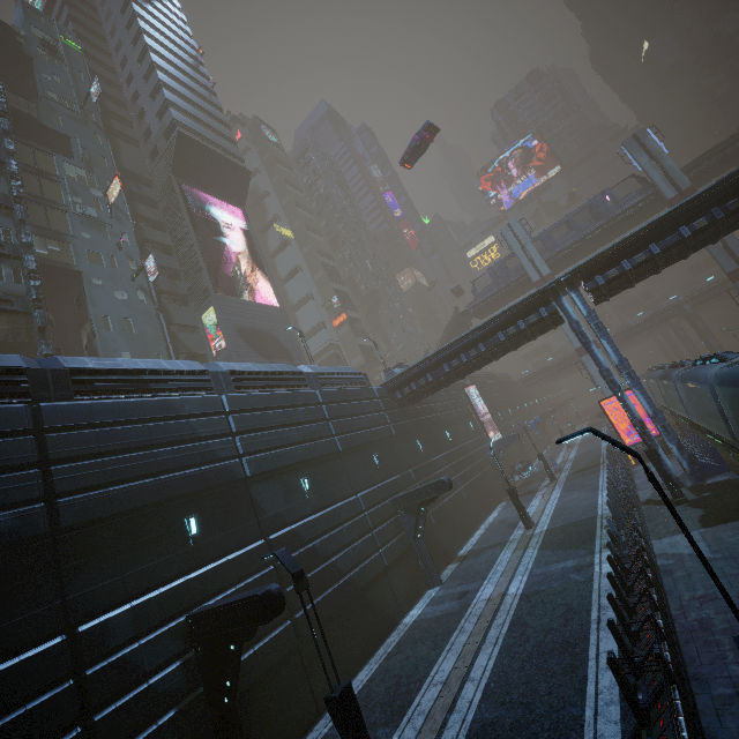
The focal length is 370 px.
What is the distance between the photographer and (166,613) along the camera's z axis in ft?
33.9

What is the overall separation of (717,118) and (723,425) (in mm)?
89586

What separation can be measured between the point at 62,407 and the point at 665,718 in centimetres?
1568

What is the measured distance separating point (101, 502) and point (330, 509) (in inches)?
359

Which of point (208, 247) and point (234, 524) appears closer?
point (234, 524)

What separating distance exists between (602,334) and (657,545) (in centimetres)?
1058

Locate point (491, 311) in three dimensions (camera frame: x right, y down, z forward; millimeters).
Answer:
(16618, -7955, 50406)

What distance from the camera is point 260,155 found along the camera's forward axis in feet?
252

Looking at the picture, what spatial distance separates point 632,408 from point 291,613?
61.0ft

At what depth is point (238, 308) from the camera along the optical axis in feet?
118

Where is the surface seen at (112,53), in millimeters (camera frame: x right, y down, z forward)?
(-31680, -38942, 45562)

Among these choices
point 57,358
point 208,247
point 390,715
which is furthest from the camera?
point 208,247

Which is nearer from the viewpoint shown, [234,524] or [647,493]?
[234,524]

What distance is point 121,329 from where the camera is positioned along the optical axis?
27.2 m

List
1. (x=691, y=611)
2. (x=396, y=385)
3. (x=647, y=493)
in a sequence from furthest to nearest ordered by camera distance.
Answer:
(x=396, y=385)
(x=647, y=493)
(x=691, y=611)

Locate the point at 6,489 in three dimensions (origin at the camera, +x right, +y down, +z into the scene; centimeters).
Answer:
(-895, 294, 910)

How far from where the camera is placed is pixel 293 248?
68.8 meters

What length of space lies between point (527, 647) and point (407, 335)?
6803 centimetres

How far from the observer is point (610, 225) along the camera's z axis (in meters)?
40.5

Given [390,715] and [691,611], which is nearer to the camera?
[691,611]

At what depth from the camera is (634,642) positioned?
30.2ft

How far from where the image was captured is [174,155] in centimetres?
3778

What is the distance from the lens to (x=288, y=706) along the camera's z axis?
38.6 ft
